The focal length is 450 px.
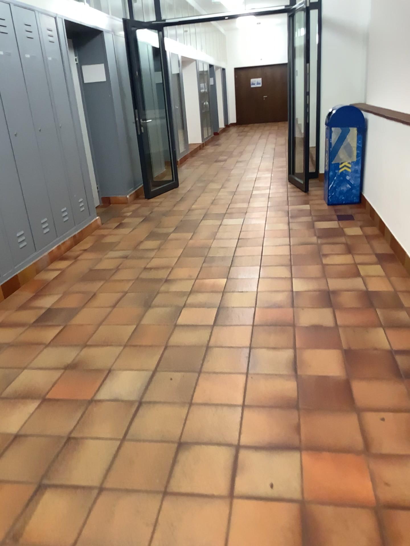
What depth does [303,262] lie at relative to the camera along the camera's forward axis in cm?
367

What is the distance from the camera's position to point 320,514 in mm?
1518

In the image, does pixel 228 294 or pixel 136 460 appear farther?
pixel 228 294

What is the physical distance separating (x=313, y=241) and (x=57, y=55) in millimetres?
3085

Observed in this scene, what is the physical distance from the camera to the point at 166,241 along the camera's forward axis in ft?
14.6

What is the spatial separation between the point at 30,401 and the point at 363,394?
161cm

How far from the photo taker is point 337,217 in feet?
15.8

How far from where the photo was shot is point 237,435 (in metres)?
1.90

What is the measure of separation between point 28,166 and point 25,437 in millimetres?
2501

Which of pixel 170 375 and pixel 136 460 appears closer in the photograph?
pixel 136 460

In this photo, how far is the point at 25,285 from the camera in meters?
3.64

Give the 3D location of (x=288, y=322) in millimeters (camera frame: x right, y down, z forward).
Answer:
(518, 339, 2783)

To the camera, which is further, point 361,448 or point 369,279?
point 369,279

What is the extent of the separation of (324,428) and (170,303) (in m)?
1.52

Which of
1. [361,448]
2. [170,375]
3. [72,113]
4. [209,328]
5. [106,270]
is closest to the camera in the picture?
[361,448]

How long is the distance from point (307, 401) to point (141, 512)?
2.90 ft

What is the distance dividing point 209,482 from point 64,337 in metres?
1.50

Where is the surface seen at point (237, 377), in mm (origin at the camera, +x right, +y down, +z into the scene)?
(166, 558, 2285)

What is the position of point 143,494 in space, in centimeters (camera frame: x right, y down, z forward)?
(-22, 83, 165)

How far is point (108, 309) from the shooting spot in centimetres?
314

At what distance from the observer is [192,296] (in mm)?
3229

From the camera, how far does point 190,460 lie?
1786 mm

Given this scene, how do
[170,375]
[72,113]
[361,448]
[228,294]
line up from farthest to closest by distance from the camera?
[72,113] → [228,294] → [170,375] → [361,448]
